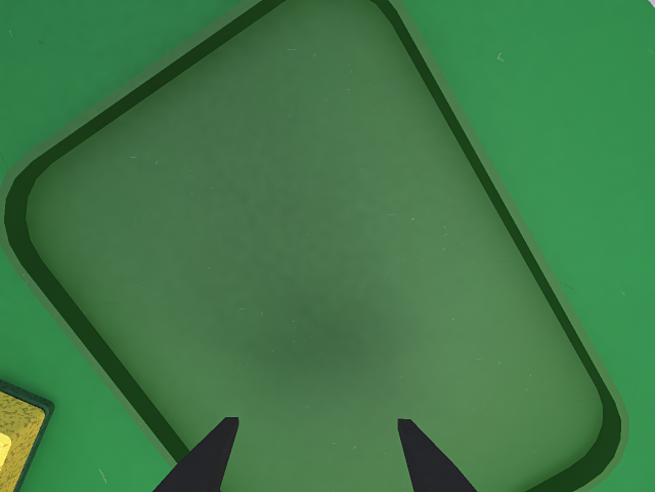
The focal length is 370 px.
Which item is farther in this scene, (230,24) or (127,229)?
(127,229)

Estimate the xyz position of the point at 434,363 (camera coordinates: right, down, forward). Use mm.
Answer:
(55, 60, 190)

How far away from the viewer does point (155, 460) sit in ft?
0.657

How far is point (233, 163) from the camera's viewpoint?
17.4 cm

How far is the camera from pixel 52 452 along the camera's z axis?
199 millimetres

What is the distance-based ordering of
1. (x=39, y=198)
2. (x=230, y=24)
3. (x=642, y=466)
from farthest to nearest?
(x=642, y=466)
(x=39, y=198)
(x=230, y=24)

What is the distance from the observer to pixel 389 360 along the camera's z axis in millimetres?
190

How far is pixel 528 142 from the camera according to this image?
0.581 ft

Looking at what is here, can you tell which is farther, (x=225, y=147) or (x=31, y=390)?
(x=31, y=390)

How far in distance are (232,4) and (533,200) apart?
16.7cm

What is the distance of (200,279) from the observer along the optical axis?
0.182m

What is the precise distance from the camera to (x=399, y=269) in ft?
0.599

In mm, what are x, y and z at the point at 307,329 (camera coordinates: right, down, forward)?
(-10, 42, 187)

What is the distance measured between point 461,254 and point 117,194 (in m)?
0.167

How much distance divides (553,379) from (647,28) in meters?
0.172

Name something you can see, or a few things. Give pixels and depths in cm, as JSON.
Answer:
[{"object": "tray", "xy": [310, 263], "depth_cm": 18.2}]

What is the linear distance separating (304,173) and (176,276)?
3.14 inches

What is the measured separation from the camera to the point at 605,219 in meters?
0.183
